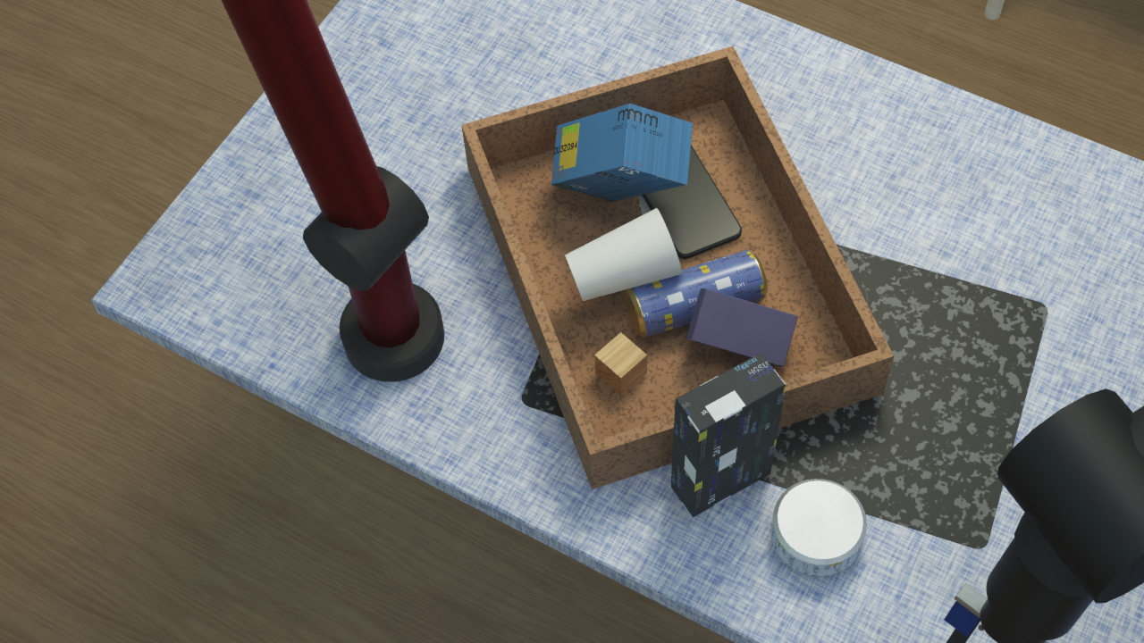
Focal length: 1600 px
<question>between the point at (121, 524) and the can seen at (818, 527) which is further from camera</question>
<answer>the point at (121, 524)</answer>
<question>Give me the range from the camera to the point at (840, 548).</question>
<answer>1.44 meters</answer>
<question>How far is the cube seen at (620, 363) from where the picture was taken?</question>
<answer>1.54 meters</answer>
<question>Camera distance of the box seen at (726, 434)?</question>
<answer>1.38 meters</answer>
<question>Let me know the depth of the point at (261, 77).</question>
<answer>1.26 meters</answer>
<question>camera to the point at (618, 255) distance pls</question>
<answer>1.54 meters</answer>
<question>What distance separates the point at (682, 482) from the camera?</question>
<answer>1.47 meters</answer>
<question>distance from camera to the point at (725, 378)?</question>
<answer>1.37 meters</answer>
